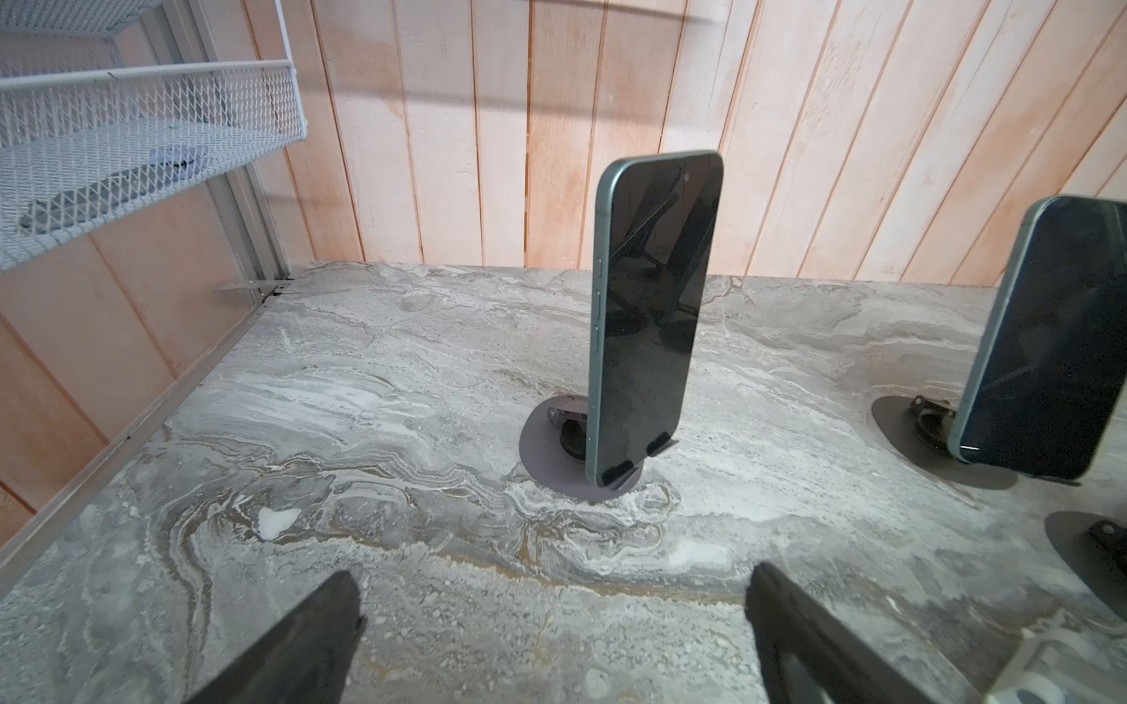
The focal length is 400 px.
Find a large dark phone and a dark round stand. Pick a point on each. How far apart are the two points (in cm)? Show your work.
Large dark phone: at (659, 194), depth ≈ 15.0 cm
Dark round stand: at (913, 421), depth ≈ 30.5 cm
Difference across the image ≈ 26.0 cm
Depth difference = 30.5 - 15.0 = 15.5 cm
Total distance = √(difference across the image² + depth difference²) = √(26.0² + 15.5²) = 30.3 cm
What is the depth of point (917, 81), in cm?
40.0
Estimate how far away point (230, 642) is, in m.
0.17
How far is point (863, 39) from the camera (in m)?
0.38
